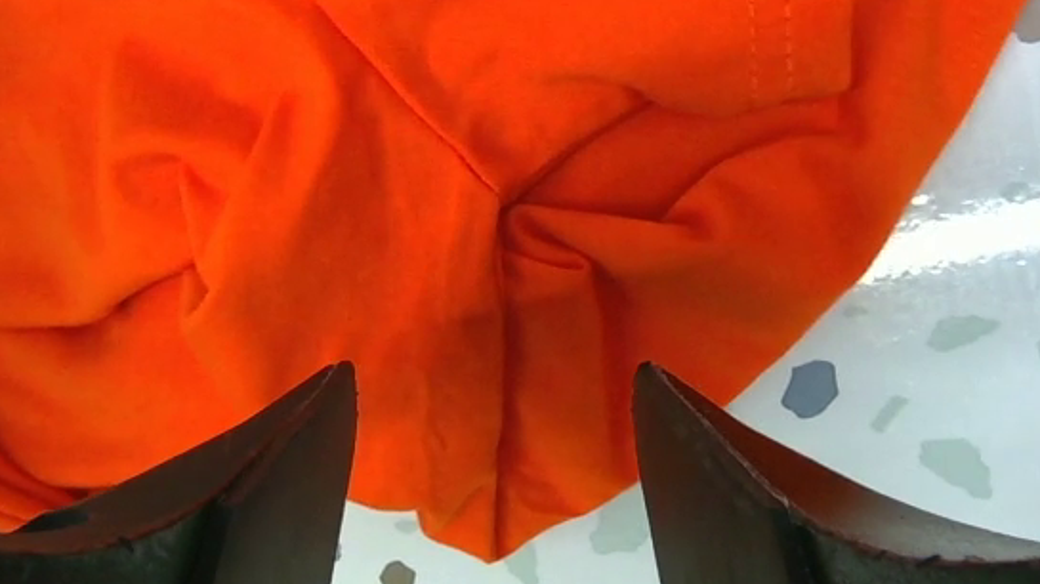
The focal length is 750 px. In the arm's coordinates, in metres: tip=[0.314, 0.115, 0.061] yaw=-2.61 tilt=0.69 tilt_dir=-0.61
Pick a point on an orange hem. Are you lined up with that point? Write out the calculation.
Orange hem: pixel (495, 453)
Where the gripper would land if lowered straight down: (528, 345)
Gap right in the picture ≈ -0.009 m
Gap up in the picture ≈ -0.029 m
Picture right, in the arm's axes = (cos(yaw), sin(yaw)) = (cos(-2.61), sin(-2.61)) = (-0.862, -0.507)
Picture up, in the arm's axes = (-sin(yaw), cos(yaw)) = (0.507, -0.862)
Move = gap right * picture right + gap up * picture up = -0.009 * (-0.862, -0.507) + (-0.029) * (0.507, -0.862) = (-0.007, 0.030) m
Goal = tip + move = (0.314, 0.115) + (-0.007, 0.030) = (0.307, 0.145) m
Length of the move = sqrt((-0.007)^2 + 0.030^2) = 0.031 m
Lined up (within 0.02 m)? 0.031 >= 0.02, so no
